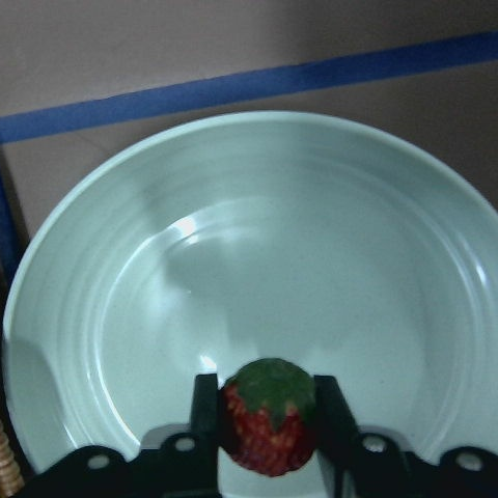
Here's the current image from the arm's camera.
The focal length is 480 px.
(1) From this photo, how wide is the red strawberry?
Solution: Just about 2.4 centimetres.
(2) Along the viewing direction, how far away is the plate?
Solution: That's 19.0 centimetres.
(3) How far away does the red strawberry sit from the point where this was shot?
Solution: The depth is 13.3 centimetres.
